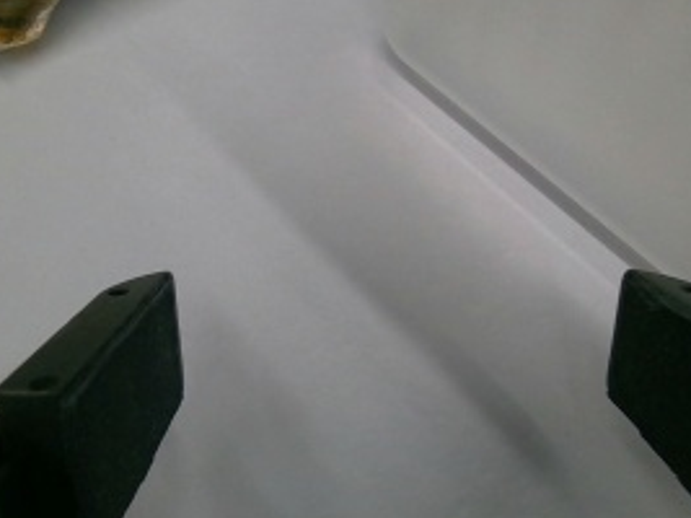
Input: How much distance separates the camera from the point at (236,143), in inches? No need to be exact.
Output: The depth is 6 inches.
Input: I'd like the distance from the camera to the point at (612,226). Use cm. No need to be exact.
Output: It's 14 centimeters away.
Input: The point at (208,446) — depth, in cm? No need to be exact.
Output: Depth: 11 centimeters.
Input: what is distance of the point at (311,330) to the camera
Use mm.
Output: Approximately 125 millimeters.
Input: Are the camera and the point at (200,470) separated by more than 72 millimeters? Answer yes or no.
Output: yes
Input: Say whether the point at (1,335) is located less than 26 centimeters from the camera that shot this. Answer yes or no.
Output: yes
